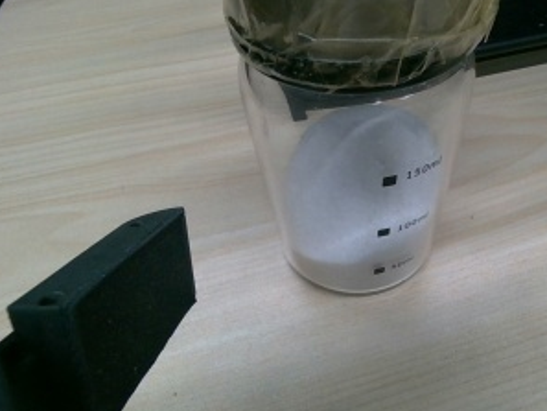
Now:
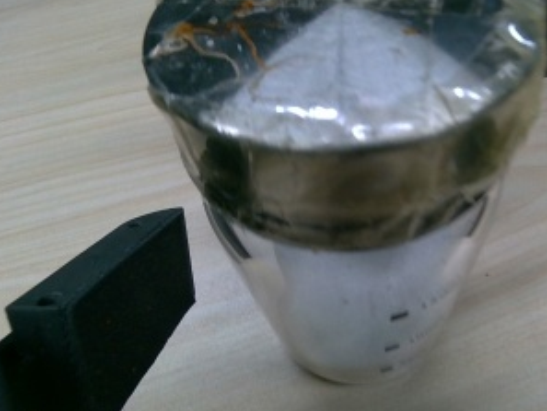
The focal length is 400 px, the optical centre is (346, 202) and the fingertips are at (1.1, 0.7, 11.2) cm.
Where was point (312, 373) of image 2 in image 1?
[311, 282]
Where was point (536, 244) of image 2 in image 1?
[517, 195]
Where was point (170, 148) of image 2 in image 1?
[197, 109]
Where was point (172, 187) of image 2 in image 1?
[196, 140]
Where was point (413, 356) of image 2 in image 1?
[403, 261]
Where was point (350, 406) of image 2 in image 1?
[349, 320]
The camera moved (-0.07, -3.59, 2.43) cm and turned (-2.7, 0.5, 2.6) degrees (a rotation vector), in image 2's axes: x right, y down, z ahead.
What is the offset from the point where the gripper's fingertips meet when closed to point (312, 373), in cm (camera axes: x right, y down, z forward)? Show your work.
Match in image 1: (311, 282)
Lens distortion: small
Corrected for the turn = (311, 282) rotated by (2.7, -0.5, -2.6) degrees = (311, 264)
Disparity in y = 264 - 373 = -109 px
Pixels from centre = 264 - 202 = 62 px
Depth = (focal length * move down - pixels from centre * move ahead) / disparity = (400 * (-3.59) - 62 * 2.43) / (-109) = (-1436 - 150.66) / (-109) = -1586.66 / (-109) = 14.6 cm
Right of the camera = (x - centre x) * depth / focal length = (312 - 346) * 14.6 / 400 = -1.2 cm
Down from the camera = (y - centre y) * depth / focal length = (373 - 202) * 14.6 / 400 = 6.2 cm
From the fingertips = (right, down, depth) - fingertips = (-1.2, 6.2, 14.6) - (1.1, 0.7, 11.2) = (-2.3, 5.5, 3.4) cm
Between the fingers? no
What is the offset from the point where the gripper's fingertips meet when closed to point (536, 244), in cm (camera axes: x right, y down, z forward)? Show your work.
Match in image 1: (517, 195)
Lens distortion: small
Corrected for the turn = (517, 195) rotated by (2.7, -0.5, -2.6) degrees = (512, 169)
Disparity in y = 169 - 244 = -75 px
Pixels from centre = 169 - 202 = -33 px
Depth = (focal length * move down - pixels from centre * move ahead) / disparity = (400 * (-3.59) - (-33) * 2.43) / (-75) = (-1436 - (-80.19)) / (-75) = -1355.81 / (-75) = 18.1 cm
Right of the camera = (x - centre x) * depth / focal length = (536 - 346) * 18.1 / 400 = 8.6 cm
Down from the camera = (y - centre y) * depth / focal length = (244 - 202) * 18.1 / 400 = 1.9 cm
From the fingertips = (right, down, depth) - fingertips = (8.6, 1.9, 18.1) - (1.1, 0.7, 11.2) = (7.5, 1.2, 6.9) cm
Between the fingers? no
